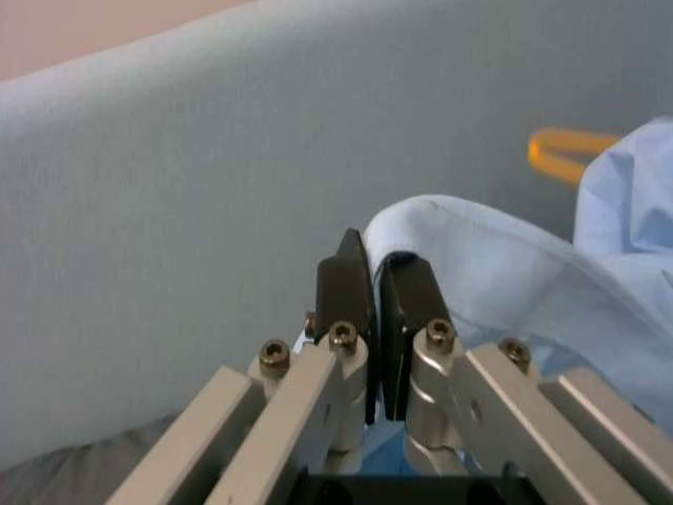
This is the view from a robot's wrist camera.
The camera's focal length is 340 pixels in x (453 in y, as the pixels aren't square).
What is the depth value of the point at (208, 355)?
about 20.8 inches

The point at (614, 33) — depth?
about 17.9 inches

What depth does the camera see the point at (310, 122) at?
about 17.4 inches

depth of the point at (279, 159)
about 17.8 inches

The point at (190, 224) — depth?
about 18.1 inches

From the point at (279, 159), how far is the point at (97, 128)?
about 8.5 inches

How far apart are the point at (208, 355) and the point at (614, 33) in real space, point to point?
about 26.3 inches

